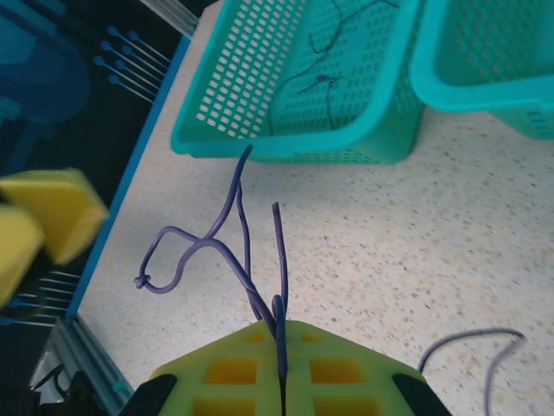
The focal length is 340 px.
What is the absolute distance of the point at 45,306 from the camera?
70.2 cm

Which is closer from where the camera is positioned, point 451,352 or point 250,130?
point 451,352

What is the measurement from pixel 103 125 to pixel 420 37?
0.717 metres

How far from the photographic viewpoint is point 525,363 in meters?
0.192

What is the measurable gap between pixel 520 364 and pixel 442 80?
16.6cm

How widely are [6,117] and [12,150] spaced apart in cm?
6.0

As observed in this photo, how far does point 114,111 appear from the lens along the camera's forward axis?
2.433 feet

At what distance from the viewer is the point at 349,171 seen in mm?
326

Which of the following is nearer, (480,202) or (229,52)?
(480,202)

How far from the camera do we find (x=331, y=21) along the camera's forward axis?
0.419 metres

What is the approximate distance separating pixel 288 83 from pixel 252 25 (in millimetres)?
81

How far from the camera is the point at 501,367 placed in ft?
0.652

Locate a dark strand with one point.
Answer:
(241, 233)

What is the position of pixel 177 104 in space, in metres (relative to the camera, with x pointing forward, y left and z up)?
(0.671, 0.199, 0.212)

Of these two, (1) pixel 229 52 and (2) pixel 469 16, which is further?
(1) pixel 229 52

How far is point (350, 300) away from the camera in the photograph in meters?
0.279

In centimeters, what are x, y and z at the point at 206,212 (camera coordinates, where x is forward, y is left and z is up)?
(46.8, 9.9, -0.2)

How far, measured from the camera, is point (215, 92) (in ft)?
1.278
